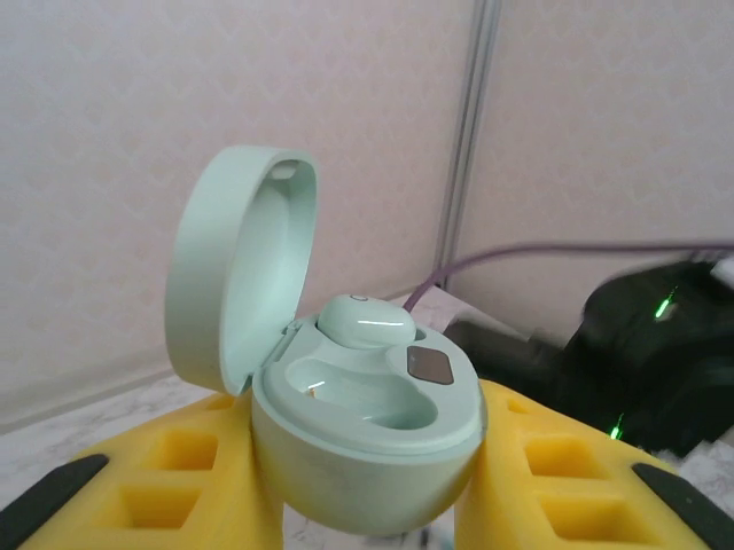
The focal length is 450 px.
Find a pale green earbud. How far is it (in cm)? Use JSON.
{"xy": [365, 321], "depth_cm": 9.1}
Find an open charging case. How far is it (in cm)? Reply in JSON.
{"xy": [361, 447], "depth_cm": 5.8}
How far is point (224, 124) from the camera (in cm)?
59.4
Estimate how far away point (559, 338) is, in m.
0.877
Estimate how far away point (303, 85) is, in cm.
64.6
